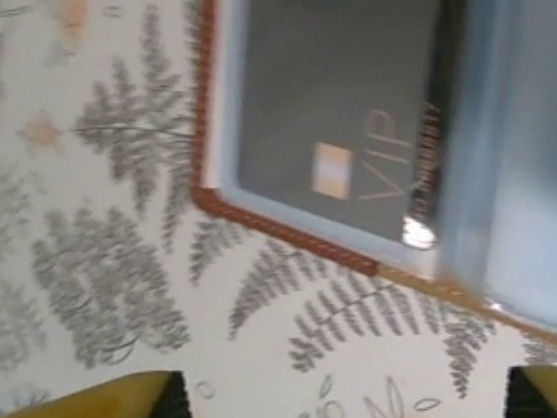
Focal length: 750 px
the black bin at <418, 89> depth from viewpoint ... not in frame
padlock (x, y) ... can't see any padlock
pixel of the dark card ... <345, 6>
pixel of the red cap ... red cap not visible
